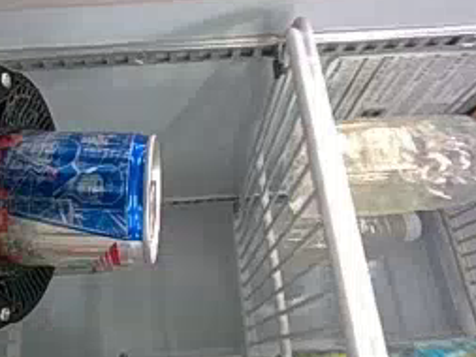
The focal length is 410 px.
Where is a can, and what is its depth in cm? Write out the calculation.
Pixel: (34, 198)
Edge pixels: (1, 258), (3, 135)
Size in the image = √((3 - 1)² + (258 - 135)²) = 123 px
Physical size ≈ 4.4 cm
Distance = focal length × physical size / size in the image = 410 × 4.4 / 123 = 14.7 cm
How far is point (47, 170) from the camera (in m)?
0.14
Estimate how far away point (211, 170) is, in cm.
45.2
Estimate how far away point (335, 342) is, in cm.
50.3
